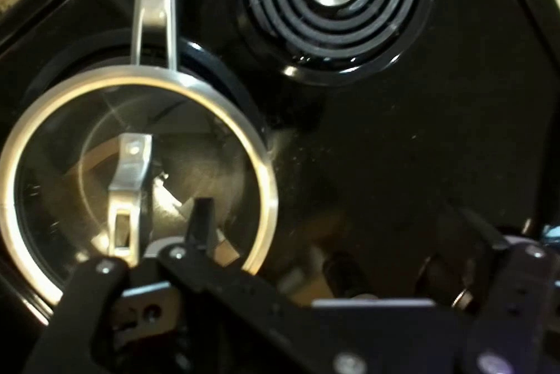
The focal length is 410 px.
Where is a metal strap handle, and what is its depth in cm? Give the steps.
Pixel: (156, 6)
Opposite edges: (133, 21), (176, 21)
Size in pixels = 176 − 133 = 43 px
Real size ≈ 2.7 cm
Distance = focal length × real size ÷ size in pixels = 410 × 2.7 ÷ 43 = 25.7 cm
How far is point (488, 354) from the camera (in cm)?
7.1
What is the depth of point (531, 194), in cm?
41.3
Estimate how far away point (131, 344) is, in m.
0.111
